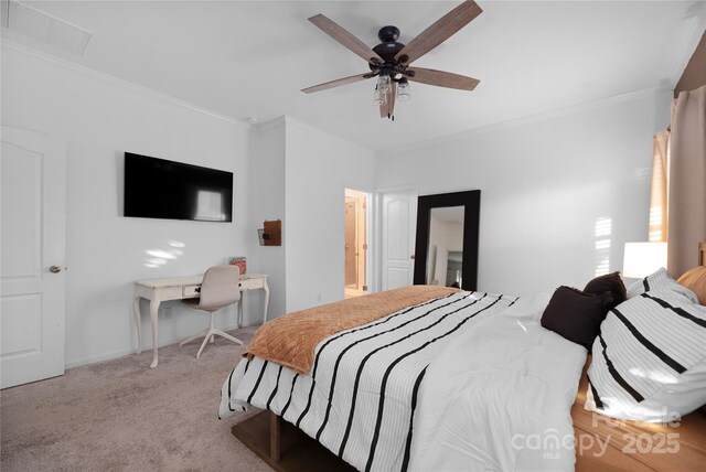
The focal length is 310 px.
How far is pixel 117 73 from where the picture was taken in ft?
9.32

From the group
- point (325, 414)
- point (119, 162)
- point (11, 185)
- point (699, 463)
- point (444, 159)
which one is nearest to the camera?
point (699, 463)

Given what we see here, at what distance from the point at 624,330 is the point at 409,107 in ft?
9.77

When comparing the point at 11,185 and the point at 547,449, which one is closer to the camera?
the point at 547,449

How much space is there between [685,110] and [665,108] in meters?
1.02

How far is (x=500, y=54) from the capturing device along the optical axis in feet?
8.13

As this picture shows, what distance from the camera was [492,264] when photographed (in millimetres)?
4039

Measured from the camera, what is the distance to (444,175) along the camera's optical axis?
14.8ft

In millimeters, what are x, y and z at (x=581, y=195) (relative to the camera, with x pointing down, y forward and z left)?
(-444, 3447, -2522)

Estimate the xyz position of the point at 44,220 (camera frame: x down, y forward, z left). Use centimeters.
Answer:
(-13, 252, 249)

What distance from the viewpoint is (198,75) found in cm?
286

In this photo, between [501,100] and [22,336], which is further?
[501,100]

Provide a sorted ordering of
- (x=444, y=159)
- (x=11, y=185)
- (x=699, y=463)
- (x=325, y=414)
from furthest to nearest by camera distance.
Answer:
1. (x=444, y=159)
2. (x=11, y=185)
3. (x=325, y=414)
4. (x=699, y=463)

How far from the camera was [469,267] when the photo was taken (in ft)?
13.5

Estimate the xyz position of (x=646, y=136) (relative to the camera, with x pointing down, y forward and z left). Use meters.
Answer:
(-0.99, 3.09, -2.90)

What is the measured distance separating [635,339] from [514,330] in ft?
1.97

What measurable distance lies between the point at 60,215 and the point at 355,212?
4743 mm

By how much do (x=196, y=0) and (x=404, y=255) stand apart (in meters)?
3.97

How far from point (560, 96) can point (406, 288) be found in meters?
2.56

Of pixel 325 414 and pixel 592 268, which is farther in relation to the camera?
pixel 592 268

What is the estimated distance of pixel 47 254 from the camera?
2535mm

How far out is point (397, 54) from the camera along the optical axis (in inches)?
81.5

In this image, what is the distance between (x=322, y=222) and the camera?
14.4 ft
